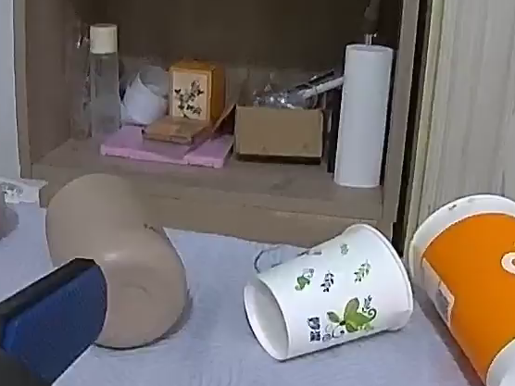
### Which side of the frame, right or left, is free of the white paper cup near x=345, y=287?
Left.

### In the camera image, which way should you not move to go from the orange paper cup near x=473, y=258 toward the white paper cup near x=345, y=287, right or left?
Right.

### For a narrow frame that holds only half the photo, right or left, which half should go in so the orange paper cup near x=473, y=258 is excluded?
Left.

